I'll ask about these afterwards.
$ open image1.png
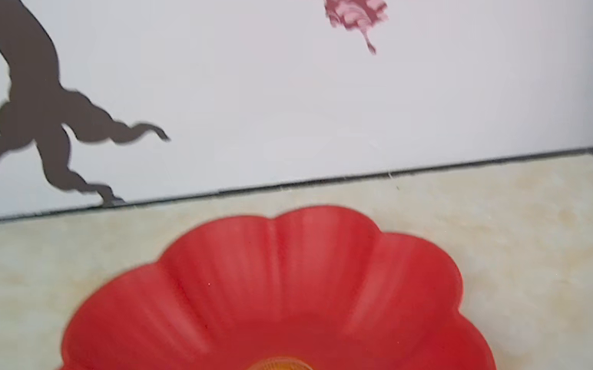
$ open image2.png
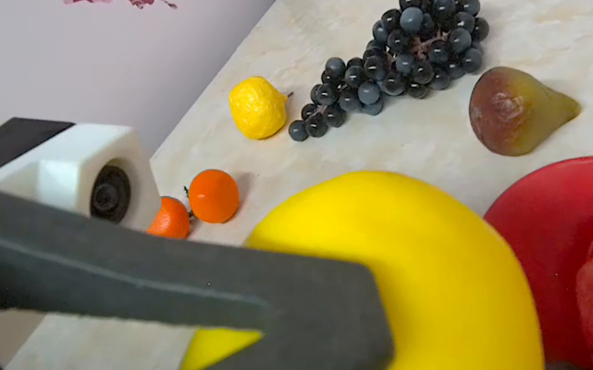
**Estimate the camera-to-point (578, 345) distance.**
9.0 inches

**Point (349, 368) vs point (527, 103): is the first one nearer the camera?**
yep

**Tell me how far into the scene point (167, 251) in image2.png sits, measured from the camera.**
3.1 inches

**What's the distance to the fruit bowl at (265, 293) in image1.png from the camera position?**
15.5 inches

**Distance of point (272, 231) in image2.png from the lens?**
3.6 inches

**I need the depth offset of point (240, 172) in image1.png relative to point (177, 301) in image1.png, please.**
7.7 inches

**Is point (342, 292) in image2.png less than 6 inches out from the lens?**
yep

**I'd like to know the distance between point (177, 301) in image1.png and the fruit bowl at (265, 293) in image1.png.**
2.5 inches

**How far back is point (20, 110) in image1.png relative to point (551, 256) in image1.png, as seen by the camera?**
6.3 inches

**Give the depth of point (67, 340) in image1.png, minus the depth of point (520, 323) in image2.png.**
9.8 inches

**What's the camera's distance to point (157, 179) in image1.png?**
22.8 inches

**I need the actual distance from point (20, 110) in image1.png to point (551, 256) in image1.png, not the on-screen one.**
20.5 inches

